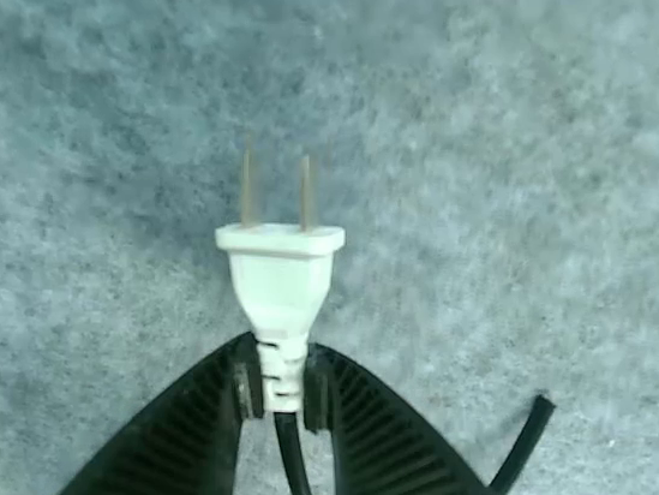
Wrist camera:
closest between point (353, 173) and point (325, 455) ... point (353, 173)
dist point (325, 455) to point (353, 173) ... 8.1 cm
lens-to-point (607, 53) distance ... 11.6 cm
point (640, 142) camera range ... 12.3 cm
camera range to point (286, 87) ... 11.8 cm
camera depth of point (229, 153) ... 12.3 cm
